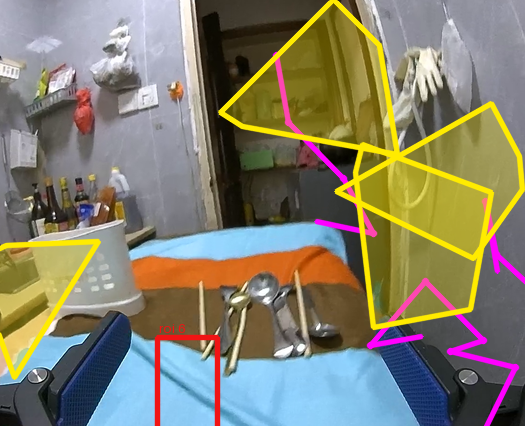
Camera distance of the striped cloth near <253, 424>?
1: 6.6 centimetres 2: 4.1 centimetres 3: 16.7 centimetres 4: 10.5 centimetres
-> 3
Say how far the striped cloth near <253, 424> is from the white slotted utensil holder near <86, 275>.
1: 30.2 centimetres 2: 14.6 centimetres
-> 1
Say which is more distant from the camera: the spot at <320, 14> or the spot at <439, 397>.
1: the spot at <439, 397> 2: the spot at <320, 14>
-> 2
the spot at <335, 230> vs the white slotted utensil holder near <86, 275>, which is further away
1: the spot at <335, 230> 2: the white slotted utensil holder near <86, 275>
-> 1
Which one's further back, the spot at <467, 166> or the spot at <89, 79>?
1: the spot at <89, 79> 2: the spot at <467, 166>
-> 1
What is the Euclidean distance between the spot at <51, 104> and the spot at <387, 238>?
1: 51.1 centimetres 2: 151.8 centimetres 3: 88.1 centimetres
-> 2
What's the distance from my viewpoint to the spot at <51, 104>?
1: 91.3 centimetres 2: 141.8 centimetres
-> 1
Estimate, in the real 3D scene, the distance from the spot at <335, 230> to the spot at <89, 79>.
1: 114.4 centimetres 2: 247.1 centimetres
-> 1
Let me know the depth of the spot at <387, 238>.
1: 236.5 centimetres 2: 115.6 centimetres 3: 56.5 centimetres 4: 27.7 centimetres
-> 2
